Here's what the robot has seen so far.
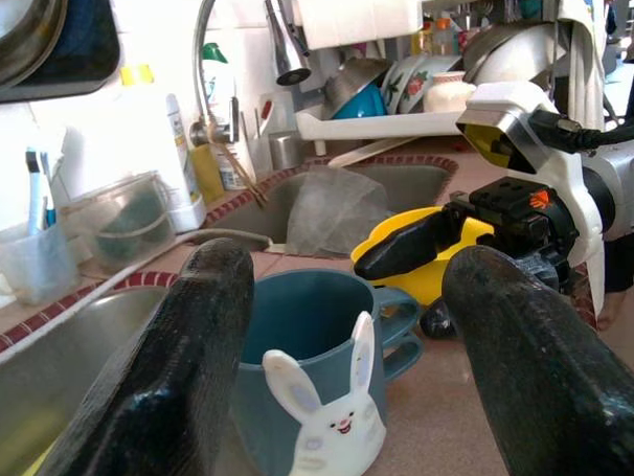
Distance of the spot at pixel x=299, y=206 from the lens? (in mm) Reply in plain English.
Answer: Depth: 778 mm.
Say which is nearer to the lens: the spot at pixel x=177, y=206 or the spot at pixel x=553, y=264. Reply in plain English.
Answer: The spot at pixel x=553, y=264 sits closer.
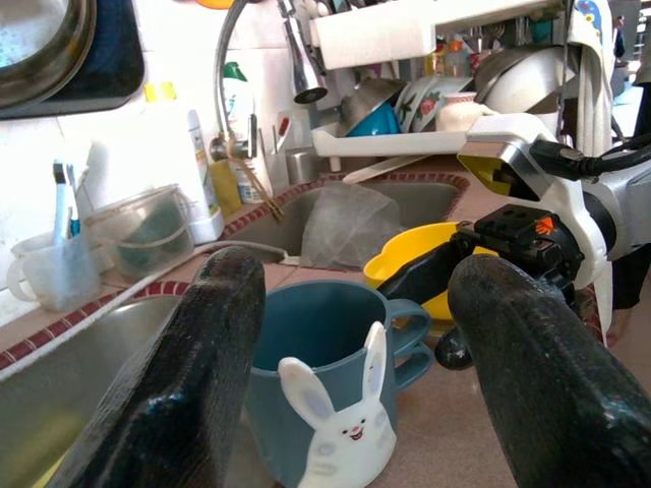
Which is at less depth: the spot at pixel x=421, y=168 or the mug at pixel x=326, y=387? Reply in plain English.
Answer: Going with the mug at pixel x=326, y=387.
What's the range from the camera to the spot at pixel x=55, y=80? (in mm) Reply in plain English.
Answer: Somewhere near 436 mm.
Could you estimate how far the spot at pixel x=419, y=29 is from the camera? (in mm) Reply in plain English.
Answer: Roughly 695 mm from the viewpoint.
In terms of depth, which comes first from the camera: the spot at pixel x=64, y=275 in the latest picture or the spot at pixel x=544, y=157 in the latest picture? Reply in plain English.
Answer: It's the spot at pixel x=544, y=157 in the latest picture.
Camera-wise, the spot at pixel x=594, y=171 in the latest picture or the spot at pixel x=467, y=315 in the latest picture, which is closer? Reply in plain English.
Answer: Going with the spot at pixel x=467, y=315 in the latest picture.
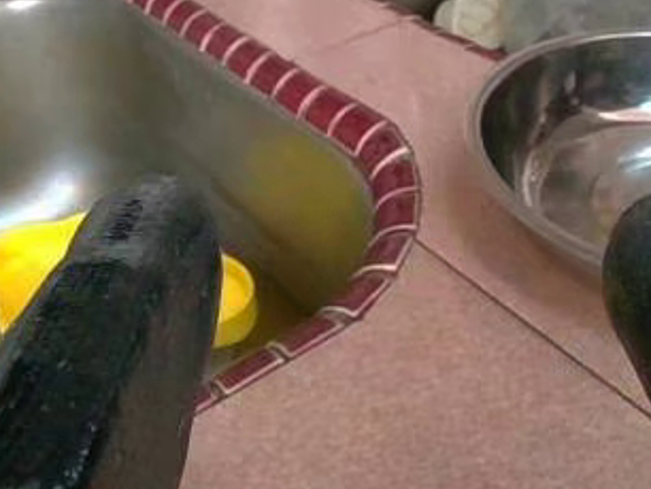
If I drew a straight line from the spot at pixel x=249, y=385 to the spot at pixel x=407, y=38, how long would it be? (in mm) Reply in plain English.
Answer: roughly 200 mm
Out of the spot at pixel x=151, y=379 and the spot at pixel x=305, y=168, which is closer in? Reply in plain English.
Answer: The spot at pixel x=151, y=379 is nearer.
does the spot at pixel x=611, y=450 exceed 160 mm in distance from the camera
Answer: Yes.
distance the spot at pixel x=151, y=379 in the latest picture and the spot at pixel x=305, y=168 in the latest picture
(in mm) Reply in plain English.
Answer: 279 mm
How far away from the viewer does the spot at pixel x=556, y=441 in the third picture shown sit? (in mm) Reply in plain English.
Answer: It's roughly 203 mm from the lens.
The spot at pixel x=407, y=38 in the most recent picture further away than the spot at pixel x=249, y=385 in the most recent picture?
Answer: Yes.
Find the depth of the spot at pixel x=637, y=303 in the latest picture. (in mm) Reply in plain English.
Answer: I'd say 96 mm.
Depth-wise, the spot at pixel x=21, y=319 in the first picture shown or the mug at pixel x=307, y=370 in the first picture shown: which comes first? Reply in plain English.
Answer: The mug at pixel x=307, y=370 in the first picture shown is closest.
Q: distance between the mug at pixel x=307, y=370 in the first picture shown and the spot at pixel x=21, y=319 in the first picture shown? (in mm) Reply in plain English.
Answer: ~401 mm
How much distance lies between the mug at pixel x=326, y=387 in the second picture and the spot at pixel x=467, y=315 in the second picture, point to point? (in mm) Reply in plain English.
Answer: It comes to 102 mm.
